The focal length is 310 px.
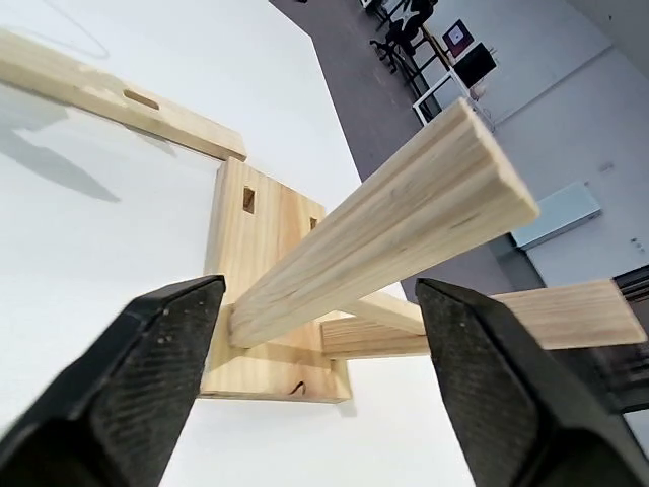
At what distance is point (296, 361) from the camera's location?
26.0 centimetres

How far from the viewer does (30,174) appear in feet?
0.680

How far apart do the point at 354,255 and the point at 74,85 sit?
28.3 centimetres

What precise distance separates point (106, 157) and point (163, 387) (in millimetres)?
256

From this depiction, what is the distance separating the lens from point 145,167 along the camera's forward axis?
27.0 cm

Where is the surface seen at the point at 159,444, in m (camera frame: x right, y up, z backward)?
(-0.036, -0.041, -0.068)

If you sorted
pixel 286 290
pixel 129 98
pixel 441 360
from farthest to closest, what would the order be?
pixel 129 98, pixel 286 290, pixel 441 360

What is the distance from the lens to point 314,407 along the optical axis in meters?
0.278

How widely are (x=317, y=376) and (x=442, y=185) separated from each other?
228 millimetres

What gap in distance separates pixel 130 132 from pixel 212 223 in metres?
0.109

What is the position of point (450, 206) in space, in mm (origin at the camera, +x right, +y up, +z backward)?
(34, 15, -82)

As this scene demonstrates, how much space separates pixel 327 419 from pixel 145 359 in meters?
0.256

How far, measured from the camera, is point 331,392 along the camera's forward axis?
0.909 feet

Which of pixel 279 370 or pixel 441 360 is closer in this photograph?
pixel 441 360

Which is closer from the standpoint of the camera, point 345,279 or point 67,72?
point 345,279

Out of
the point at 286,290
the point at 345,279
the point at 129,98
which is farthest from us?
the point at 129,98

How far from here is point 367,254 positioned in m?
0.107

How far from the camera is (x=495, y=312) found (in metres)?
0.068

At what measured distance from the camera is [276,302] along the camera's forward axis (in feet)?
0.549

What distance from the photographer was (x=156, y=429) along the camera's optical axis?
6.6 centimetres

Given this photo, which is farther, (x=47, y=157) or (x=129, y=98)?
(x=129, y=98)

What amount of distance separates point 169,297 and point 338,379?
24.2 cm

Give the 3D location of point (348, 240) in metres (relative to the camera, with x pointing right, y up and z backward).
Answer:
(0.009, 0.008, -0.114)
